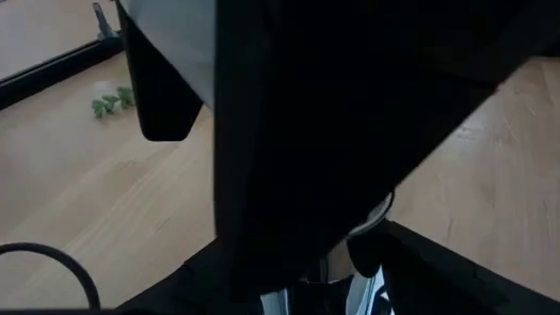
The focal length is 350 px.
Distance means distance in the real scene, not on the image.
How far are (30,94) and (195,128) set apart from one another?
218 mm

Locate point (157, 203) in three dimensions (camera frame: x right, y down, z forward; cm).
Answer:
(-8.0, 3.0, 22.5)

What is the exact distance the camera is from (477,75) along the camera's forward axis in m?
0.035

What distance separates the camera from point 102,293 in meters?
0.172

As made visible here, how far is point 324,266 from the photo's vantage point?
0.285ft

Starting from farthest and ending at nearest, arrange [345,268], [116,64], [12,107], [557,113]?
[116,64] > [12,107] > [557,113] > [345,268]

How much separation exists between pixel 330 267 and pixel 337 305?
0.059 feet

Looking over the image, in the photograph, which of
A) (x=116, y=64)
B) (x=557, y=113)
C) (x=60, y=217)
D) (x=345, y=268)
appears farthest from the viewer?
(x=116, y=64)

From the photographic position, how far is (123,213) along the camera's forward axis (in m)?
0.220

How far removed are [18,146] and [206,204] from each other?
197 mm

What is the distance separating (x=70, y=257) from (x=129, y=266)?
0.037 meters

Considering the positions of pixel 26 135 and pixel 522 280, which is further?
pixel 26 135

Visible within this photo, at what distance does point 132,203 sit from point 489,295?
8.45 inches

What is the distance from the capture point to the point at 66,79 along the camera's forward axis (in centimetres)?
41.5

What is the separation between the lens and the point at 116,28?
1.907ft

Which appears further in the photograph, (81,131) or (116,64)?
(116,64)

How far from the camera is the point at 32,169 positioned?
26.7cm

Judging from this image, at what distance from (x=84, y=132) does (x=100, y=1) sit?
0.596 metres

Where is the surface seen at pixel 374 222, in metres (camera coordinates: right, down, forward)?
(0.023, 0.016, 0.084)

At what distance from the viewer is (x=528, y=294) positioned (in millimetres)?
60

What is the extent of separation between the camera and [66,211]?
22.5 cm

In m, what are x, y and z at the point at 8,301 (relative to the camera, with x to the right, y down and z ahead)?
(-0.138, 0.073, 0.172)

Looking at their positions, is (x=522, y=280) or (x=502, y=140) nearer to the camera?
(x=522, y=280)
